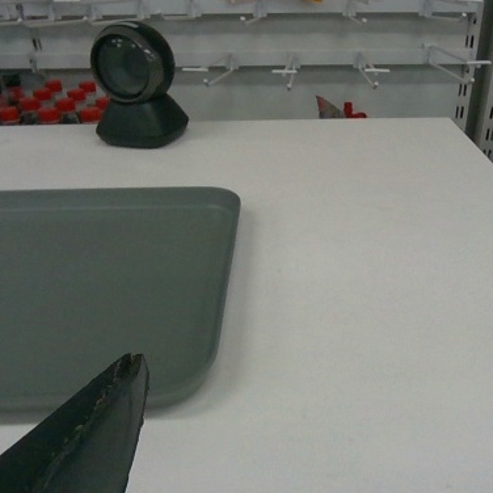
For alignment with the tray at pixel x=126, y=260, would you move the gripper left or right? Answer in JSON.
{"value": "left"}
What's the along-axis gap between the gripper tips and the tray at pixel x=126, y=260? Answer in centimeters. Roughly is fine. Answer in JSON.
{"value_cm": 27}
